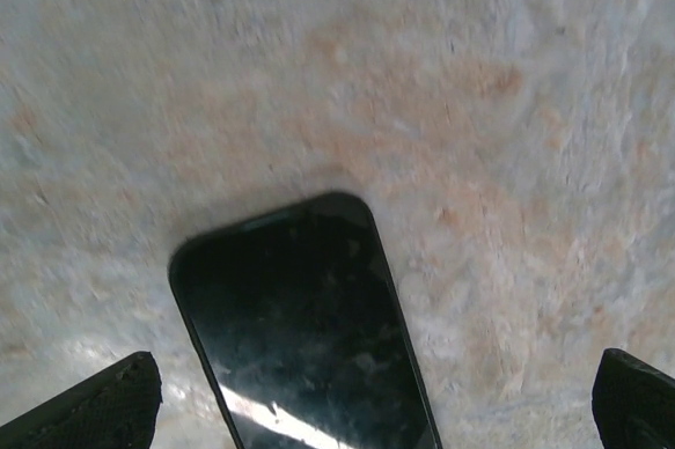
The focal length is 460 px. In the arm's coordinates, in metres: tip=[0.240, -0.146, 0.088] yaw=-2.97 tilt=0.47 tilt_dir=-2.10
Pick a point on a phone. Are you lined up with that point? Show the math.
Phone: pixel (286, 297)
Going straight down, the gripper lands at: (310, 283)
Error right in the image ≈ -0.009 m
Error up in the image ≈ -0.005 m
Image right, in the arm's axes = (cos(yaw), sin(yaw)) = (cos(-2.97), sin(-2.97)) = (-0.985, -0.171)
Image up, in the arm's axes = (-sin(yaw), cos(yaw)) = (0.171, -0.985)
Move = error right · image right + error up · image up = -0.009 · (-0.985, -0.171) + (-0.005) · (0.171, -0.985) = (0.008, 0.006) m
Target = tip + move = (0.240, -0.146) + (0.008, 0.006) = (0.248, -0.140) m
Length of the move = √(0.008² + 0.006²) = 0.010 m
Lined up (within 0.02 m)? 0.010 < 0.02, so yes
